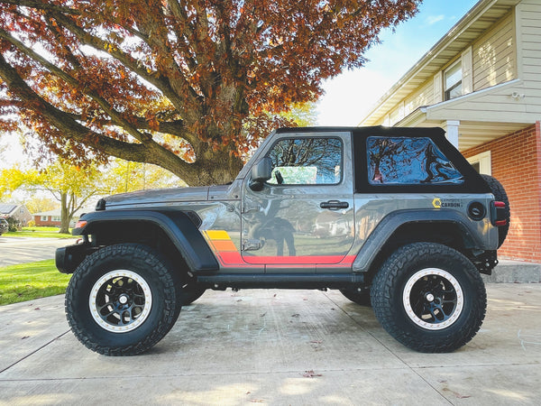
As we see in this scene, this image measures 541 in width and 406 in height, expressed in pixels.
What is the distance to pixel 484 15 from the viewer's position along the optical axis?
27.2 feet

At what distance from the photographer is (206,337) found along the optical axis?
11.8ft

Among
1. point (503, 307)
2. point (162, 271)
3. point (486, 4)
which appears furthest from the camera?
point (486, 4)

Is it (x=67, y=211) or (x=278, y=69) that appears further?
(x=67, y=211)

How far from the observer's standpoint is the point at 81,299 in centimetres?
311

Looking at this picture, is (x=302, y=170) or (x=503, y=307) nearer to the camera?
(x=302, y=170)

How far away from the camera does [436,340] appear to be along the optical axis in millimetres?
3072

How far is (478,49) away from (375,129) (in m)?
7.76

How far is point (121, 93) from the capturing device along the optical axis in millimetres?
7188

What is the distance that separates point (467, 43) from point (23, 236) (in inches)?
1294

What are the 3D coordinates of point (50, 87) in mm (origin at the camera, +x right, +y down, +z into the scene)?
(-4996, -2606, 8156)

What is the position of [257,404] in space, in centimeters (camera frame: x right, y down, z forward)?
(-8, 126, 225)

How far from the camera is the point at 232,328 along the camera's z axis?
390cm

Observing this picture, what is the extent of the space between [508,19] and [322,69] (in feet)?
16.6

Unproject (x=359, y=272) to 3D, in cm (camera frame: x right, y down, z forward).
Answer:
(80, 62, 325)

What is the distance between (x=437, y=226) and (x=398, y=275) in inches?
26.9

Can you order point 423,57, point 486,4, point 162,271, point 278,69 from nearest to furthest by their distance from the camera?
point 162,271
point 278,69
point 486,4
point 423,57

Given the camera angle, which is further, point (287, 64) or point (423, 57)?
point (423, 57)

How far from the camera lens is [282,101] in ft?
23.9

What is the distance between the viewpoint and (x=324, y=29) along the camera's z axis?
6.02 metres

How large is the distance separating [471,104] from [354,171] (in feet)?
18.1

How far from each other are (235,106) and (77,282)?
434 centimetres

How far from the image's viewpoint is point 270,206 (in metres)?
3.28
